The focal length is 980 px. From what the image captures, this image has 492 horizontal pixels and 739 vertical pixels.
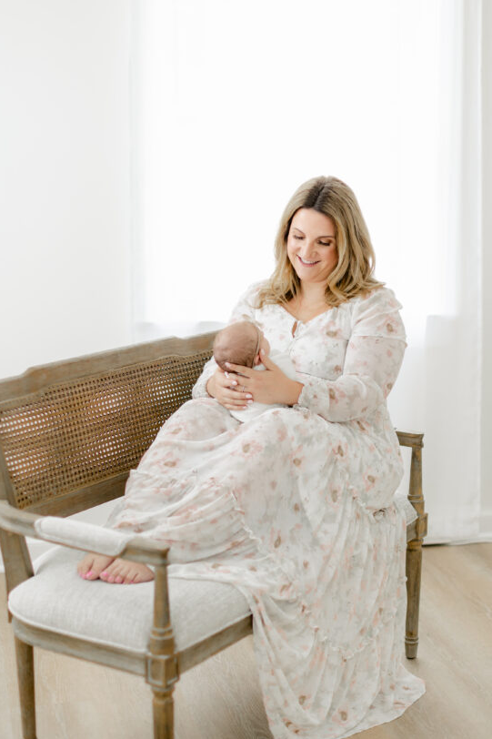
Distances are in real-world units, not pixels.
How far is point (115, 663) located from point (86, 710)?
0.68 metres

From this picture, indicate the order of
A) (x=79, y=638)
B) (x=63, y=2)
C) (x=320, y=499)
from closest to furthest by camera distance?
(x=79, y=638) → (x=320, y=499) → (x=63, y=2)

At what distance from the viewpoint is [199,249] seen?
3385 mm

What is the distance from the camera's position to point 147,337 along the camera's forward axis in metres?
3.41

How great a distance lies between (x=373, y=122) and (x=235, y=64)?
531 millimetres

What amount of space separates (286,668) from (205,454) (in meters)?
0.53

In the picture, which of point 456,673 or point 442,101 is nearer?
point 456,673

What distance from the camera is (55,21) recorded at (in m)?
3.28

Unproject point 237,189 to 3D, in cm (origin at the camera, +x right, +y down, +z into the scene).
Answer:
(-3, -62, 341)

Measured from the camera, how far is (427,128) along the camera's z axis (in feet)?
11.5

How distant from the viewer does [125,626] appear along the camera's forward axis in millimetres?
1943

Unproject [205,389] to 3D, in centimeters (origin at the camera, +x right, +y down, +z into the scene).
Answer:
(-11, 6, 265)

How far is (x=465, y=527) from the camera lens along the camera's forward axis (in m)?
3.73

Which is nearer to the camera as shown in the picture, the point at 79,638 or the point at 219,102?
the point at 79,638

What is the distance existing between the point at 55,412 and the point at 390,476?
34.4 inches

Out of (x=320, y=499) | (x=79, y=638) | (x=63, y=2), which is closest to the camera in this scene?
(x=79, y=638)

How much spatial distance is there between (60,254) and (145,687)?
1.50 m

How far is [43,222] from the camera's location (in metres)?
3.37

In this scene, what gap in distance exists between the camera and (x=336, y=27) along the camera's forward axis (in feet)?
11.2

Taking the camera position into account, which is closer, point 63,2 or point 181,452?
point 181,452

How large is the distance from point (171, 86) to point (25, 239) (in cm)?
72

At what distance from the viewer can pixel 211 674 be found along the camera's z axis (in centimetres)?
275

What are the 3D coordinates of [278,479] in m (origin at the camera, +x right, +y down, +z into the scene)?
(0.08, 0.26, 2.29)
